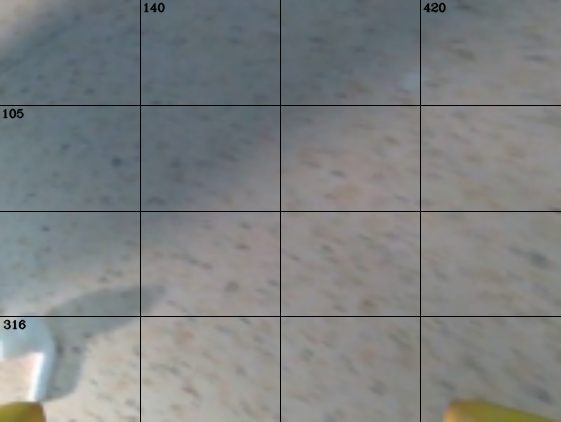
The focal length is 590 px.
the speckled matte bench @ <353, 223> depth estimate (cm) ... 19.8
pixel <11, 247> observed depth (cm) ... 23.6
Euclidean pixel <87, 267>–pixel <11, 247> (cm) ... 4.0
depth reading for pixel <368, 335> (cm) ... 18.6
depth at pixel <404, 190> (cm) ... 19.7
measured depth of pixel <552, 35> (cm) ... 19.8
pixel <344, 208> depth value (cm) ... 20.1
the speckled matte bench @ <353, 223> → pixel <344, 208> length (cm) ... 0.6
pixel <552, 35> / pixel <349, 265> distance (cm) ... 10.1
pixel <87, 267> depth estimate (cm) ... 22.2
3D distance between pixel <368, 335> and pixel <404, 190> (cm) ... 4.9
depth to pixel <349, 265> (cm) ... 19.4
